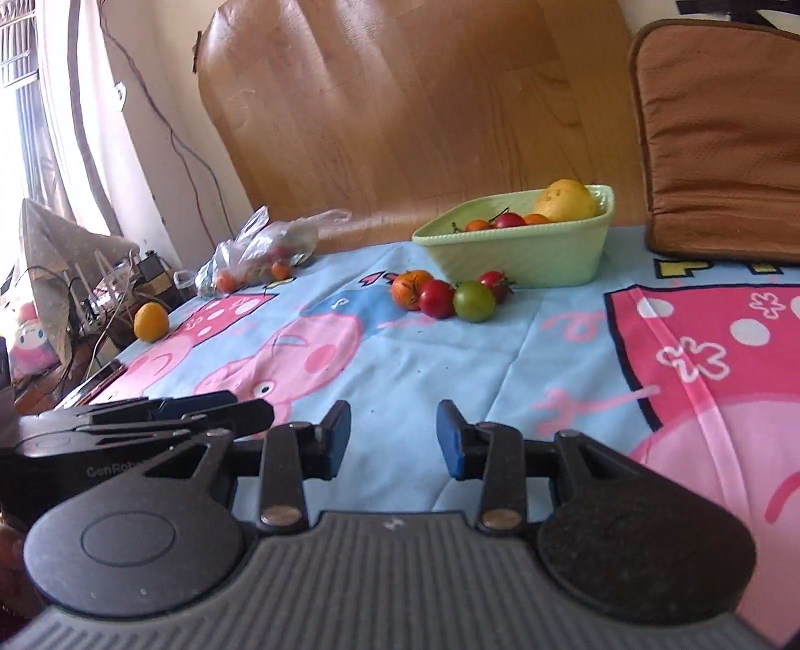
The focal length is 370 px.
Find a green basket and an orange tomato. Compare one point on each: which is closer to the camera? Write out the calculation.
Green basket: at (551, 253), depth ≈ 24.8 cm
Orange tomato: at (406, 287), depth ≈ 29.7 cm
Comparison: 24.8 < 29.7
Closer to the camera: green basket
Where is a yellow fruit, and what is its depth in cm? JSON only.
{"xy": [151, 321], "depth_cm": 50.7}
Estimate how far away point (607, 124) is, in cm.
33.1
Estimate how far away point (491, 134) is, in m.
0.418
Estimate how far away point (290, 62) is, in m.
0.489
